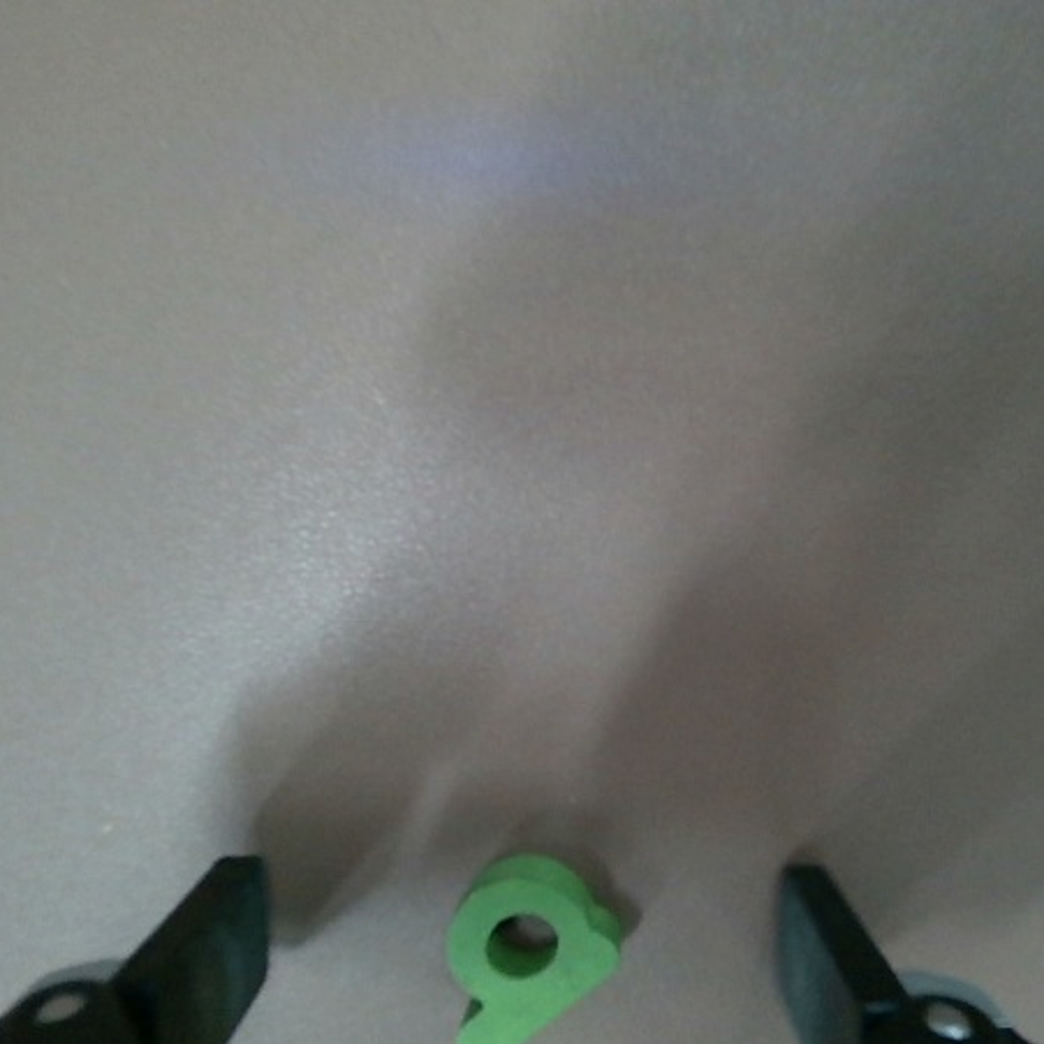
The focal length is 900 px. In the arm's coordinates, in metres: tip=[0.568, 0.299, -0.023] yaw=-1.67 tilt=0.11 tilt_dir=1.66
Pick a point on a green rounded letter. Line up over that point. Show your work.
Green rounded letter: at (526, 954)
Where the gripper would land: (530, 885)
Gap right in the picture: about 0.002 m
Gap up in the picture: about -0.002 m
Picture right, in the arm's axes = (cos(yaw), sin(yaw)) = (cos(-1.67), sin(-1.67)) = (-0.099, -0.995)
Picture up, in the arm's axes = (-sin(yaw), cos(yaw)) = (0.995, -0.099)
Move = gap right * picture right + gap up * picture up = 0.002 * (-0.099, -0.995) + (-0.002) * (0.995, -0.099) = (-0.002, -0.002) m
Goal = tip + move = (0.568, 0.299) + (-0.002, -0.002) = (0.566, 0.297) m
Length of the move = sqrt((-0.002)^2 + (-0.002)^2) = 0.003 m
Already lined up (within 0.02 m)? 0.003 < 0.02, so yes
